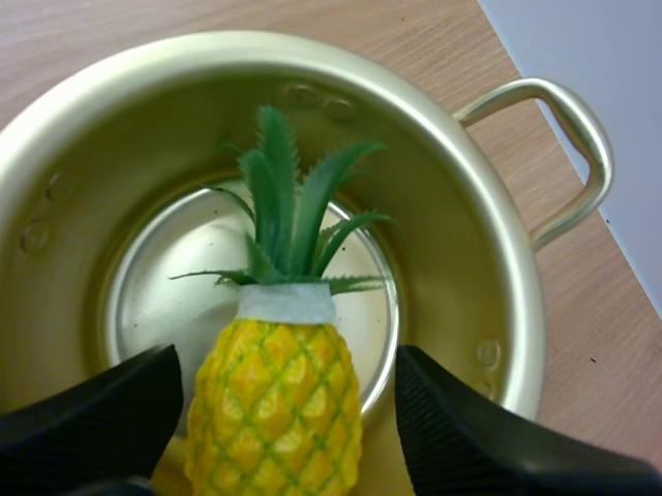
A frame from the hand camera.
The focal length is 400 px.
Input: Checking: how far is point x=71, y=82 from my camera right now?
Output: 4.1 in
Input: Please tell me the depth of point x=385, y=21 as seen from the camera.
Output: 8.9 in
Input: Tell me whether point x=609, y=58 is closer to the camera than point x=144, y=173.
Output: nope
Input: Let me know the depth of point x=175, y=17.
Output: 7.5 in
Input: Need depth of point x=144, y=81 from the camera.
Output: 4.3 in
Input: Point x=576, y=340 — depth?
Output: 8.4 in
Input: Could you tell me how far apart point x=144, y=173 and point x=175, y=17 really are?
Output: 3.8 in
